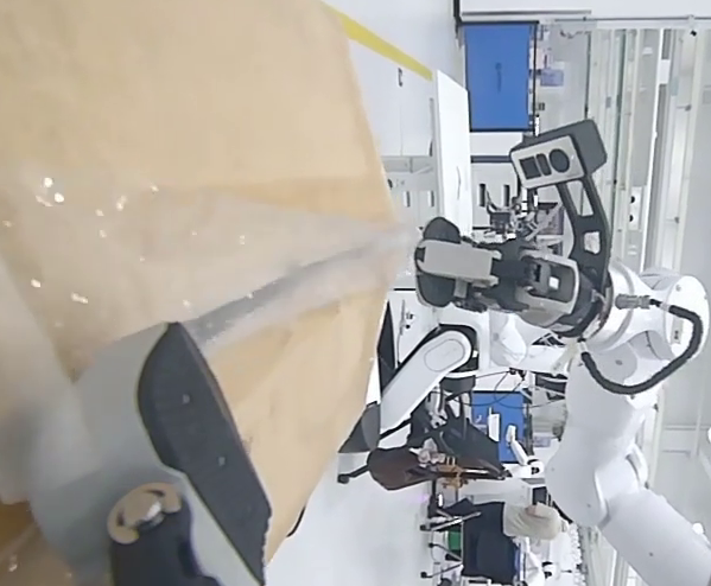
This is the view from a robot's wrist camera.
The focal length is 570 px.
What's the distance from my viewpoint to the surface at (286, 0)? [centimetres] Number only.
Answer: 25.2
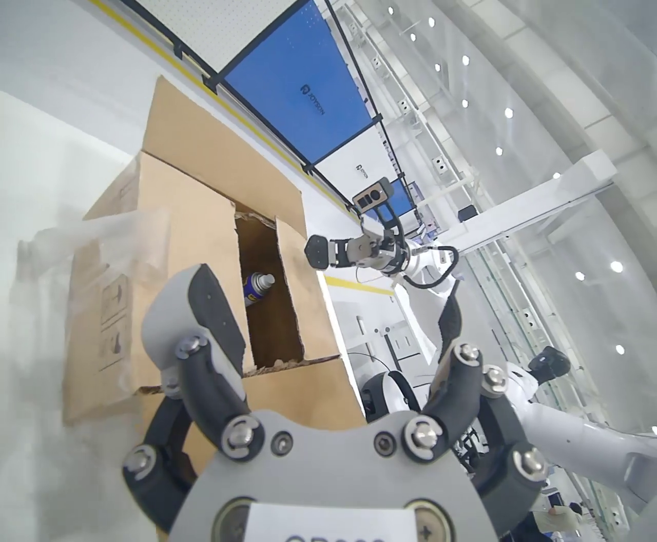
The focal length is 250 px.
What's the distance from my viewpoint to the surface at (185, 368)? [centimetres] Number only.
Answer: 6.9
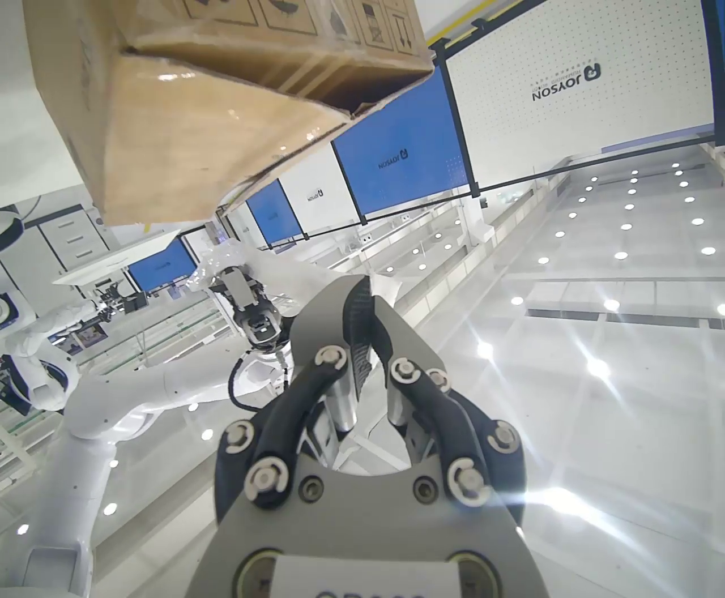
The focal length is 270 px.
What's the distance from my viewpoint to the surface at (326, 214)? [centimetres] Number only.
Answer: 373.2
